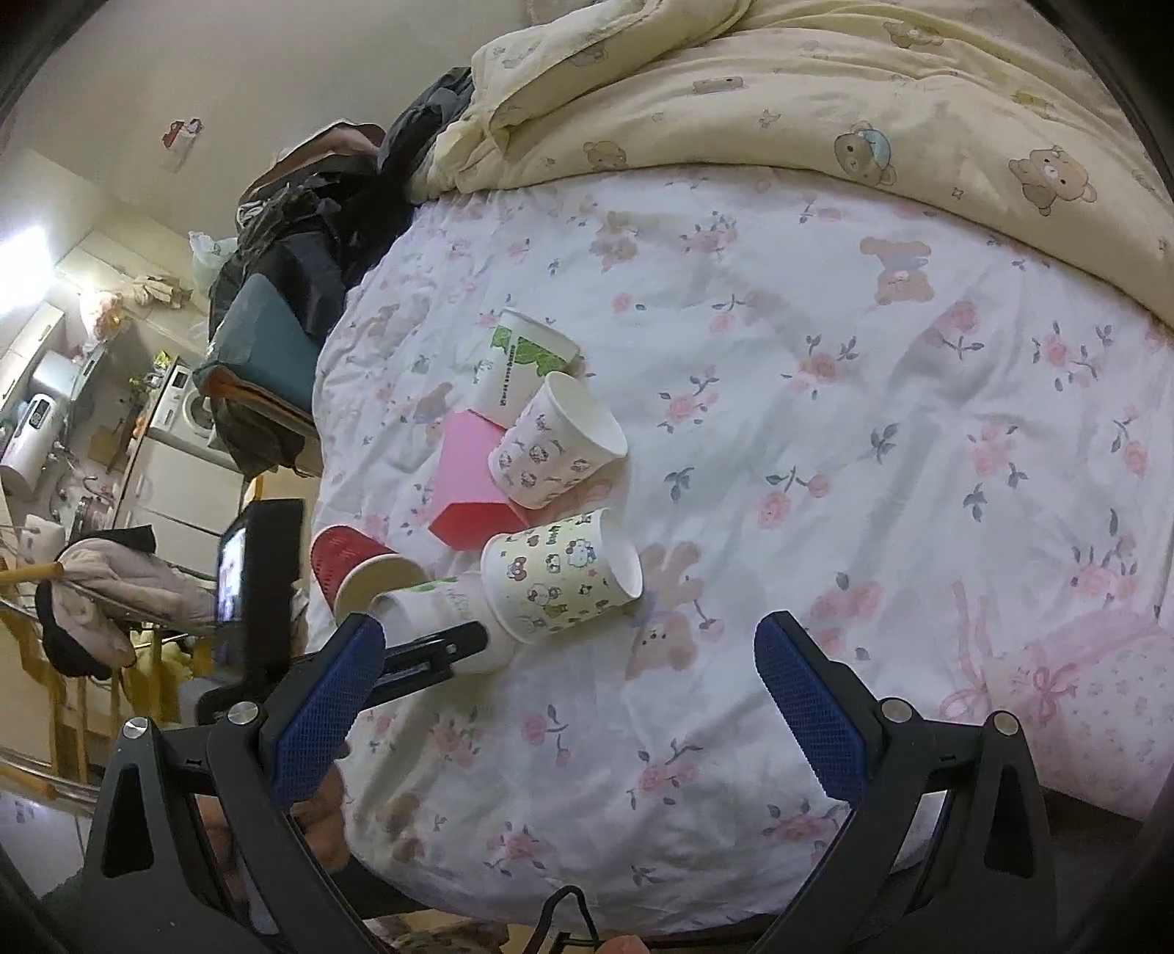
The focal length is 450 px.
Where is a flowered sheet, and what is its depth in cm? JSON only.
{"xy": [899, 428], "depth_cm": 19.2}
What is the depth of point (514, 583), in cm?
23.4
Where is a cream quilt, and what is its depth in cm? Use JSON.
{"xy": [605, 100], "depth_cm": 36.3}
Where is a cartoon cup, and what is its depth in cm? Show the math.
Location: (527, 349)
Opposite edges: (494, 423), (544, 324)
Apparent size = √((544 - 494)² + (423 - 324)²) = 111 px
Actual size ≈ 8.1 cm
Depth = focal length · actual size / apparent size = 450 · 8.1 / 111 = 32.8 cm
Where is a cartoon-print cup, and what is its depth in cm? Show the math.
Location: (564, 435)
Opposite edges: (521, 417), (585, 478)
Apparent size = √((585 - 521)² + (478 - 417)²) = 88 px
Actual size ≈ 5.4 cm
Depth = focal length · actual size / apparent size = 450 · 5.4 / 88 = 27.6 cm
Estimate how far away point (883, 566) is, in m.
0.178
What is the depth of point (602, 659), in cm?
25.1
